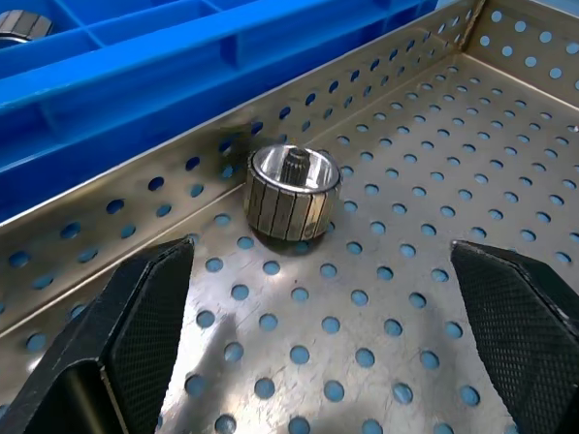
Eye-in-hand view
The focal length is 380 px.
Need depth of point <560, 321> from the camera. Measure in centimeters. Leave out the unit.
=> 6.5
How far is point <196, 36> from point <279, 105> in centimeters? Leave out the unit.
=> 4.3
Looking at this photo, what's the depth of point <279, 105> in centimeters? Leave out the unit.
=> 15.3
